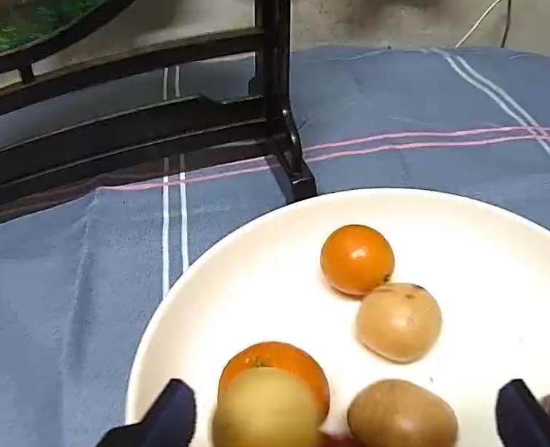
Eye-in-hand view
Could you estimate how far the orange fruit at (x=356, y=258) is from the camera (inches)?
8.7 in
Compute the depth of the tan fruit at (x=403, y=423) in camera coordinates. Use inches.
5.8 in
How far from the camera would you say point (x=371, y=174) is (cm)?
31.7 cm
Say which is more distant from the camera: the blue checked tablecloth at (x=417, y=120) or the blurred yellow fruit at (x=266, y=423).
the blue checked tablecloth
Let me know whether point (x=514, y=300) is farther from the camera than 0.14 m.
yes
